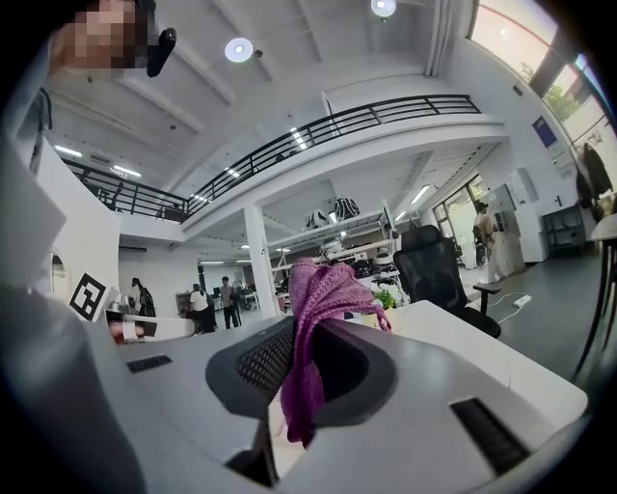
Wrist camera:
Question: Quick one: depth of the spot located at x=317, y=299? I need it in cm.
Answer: Roughly 10 centimetres

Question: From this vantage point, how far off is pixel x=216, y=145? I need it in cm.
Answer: Roughly 327 centimetres

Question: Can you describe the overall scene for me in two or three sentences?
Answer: This is a wide fisheye view from a gripper inside a bright, high-ceilinged workspace with an upper level edged by black railings. A white table and a black mesh office chair are nearby, with shelves behind them. Several people are standing around in the background.

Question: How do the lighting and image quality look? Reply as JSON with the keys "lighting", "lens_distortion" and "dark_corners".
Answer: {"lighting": "bright", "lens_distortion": true, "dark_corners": true}

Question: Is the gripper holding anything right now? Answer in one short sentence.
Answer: Yes, it is holding a piece of purple, textured fabric between its dark jaws.

